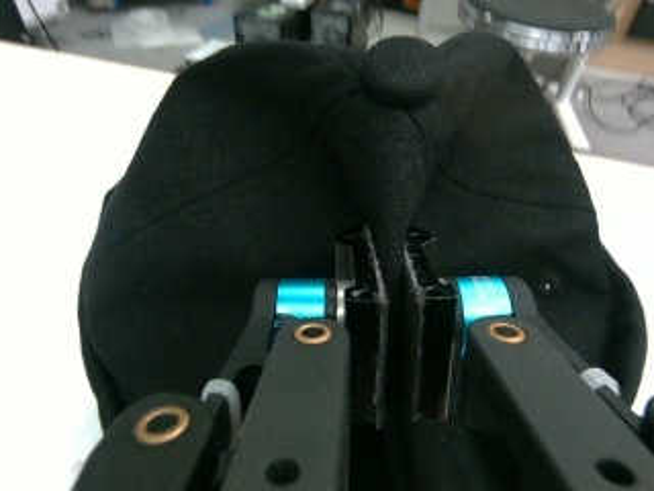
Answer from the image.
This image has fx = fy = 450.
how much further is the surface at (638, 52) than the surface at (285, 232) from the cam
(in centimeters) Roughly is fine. around 201 centimeters
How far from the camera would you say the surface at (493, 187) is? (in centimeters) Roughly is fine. around 14 centimeters
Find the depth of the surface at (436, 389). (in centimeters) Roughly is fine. around 8 centimeters
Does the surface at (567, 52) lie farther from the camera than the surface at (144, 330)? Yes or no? yes
